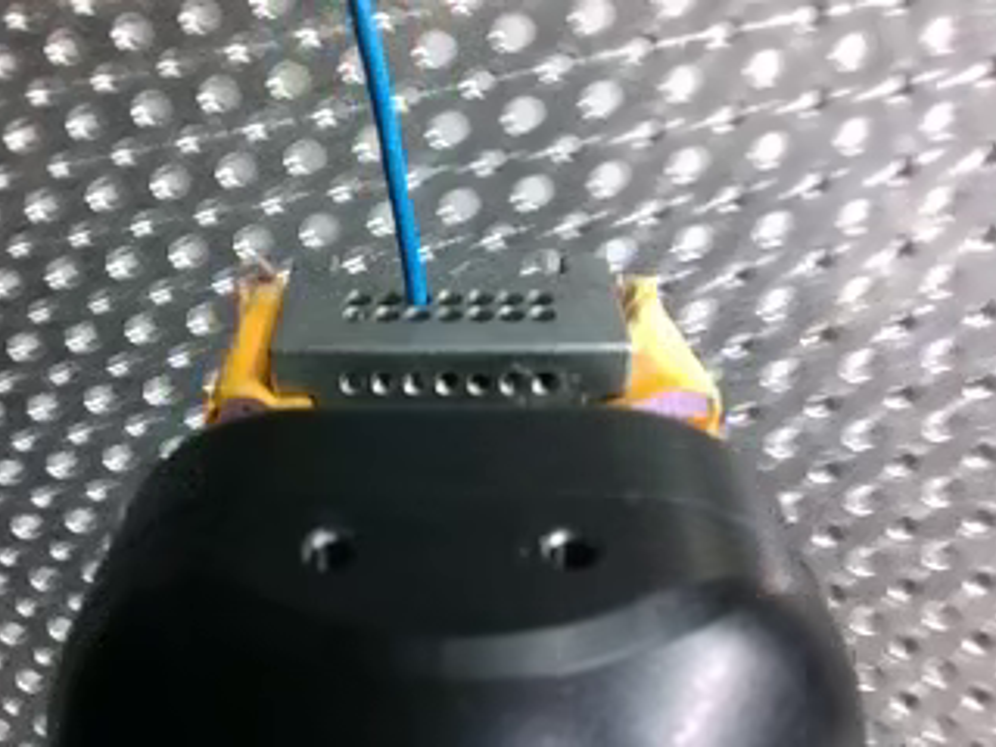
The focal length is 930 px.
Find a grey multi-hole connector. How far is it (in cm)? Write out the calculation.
Position in the image: (515, 340)
Edges: (278, 331), (627, 331)
Apparent span = 627 − 278 = 349 px
Physical span ≈ 4.3 cm
Depth = focal length × physical span ÷ apparent span = 930 × 4.3 ÷ 349 = 11.5 cm
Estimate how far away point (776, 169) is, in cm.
23.9
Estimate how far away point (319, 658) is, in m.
0.068
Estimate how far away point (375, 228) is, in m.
0.260
